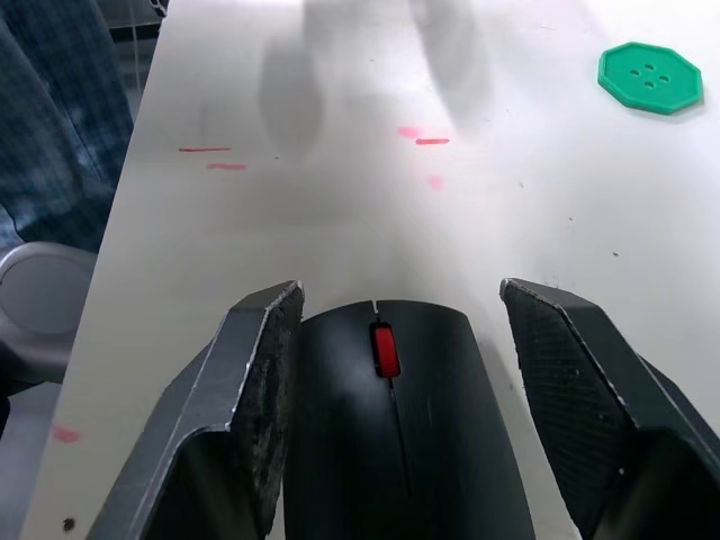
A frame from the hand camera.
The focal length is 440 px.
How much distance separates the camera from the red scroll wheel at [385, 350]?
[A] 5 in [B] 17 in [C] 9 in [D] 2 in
A
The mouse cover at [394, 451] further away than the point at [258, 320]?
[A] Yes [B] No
A
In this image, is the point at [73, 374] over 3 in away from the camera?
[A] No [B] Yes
B
